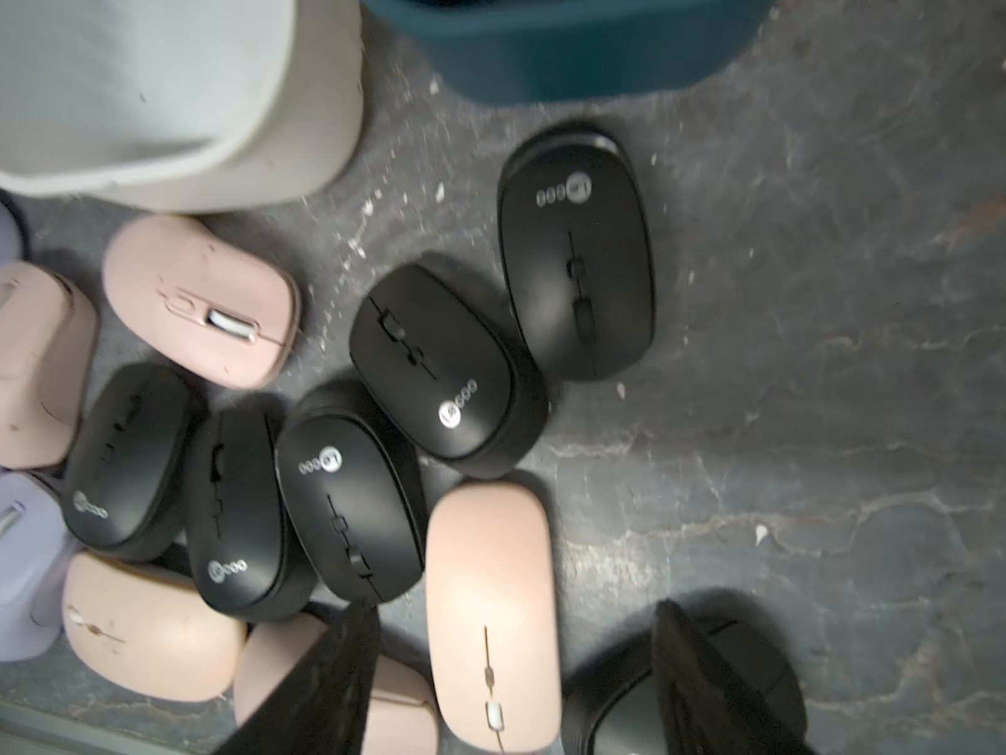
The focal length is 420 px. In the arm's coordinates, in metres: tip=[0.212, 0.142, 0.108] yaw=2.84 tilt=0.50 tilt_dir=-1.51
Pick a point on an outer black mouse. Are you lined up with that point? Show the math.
Outer black mouse: pixel (605, 718)
Spot straight below the gripper: (565, 495)
Offset right in the image ≈ 0.019 m
Offset up in the image ≈ -0.077 m
Image right, in the arm's axes = (cos(yaw), sin(yaw)) = (cos(2.84), sin(2.84)) = (-0.955, 0.297)
Image up, in the arm's axes = (-sin(yaw), cos(yaw)) = (-0.297, -0.955)
Move = offset right · image right + offset up · image up = 0.019 · (-0.955, 0.297) + (-0.077) · (-0.297, -0.955) = (0.005, 0.079) m
New position = tip + move = (0.212, 0.142) + (0.005, 0.079) = (0.217, 0.221) m
Distance to move = √(0.005² + 0.079²) = 0.079 m
Lined up (within 0.02 m)? 0.079 ≥ 0.02, so no
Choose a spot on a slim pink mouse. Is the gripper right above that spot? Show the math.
Slim pink mouse: pixel (493, 588)
Spot straight below the gripper: (565, 495)
Offset right in the image ≈ -0.028 m
Offset up in the image ≈ -0.033 m
Image right, in the arm's axes = (cos(yaw), sin(yaw)) = (cos(2.84), sin(2.84)) = (-0.955, 0.297)
Image up, in the arm's axes = (-sin(yaw), cos(yaw)) = (-0.297, -0.955)
Move = offset right · image right + offset up · image up = -0.028 · (-0.955, 0.297) + (-0.033) · (-0.297, -0.955) = (0.037, 0.023) m
New position = tip + move = (0.212, 0.142) + (0.037, 0.023) = (0.249, 0.165) m
Distance to move = √(0.037² + 0.023²) = 0.044 m
Lined up (within 0.02 m)? 0.044 ≥ 0.02, so no
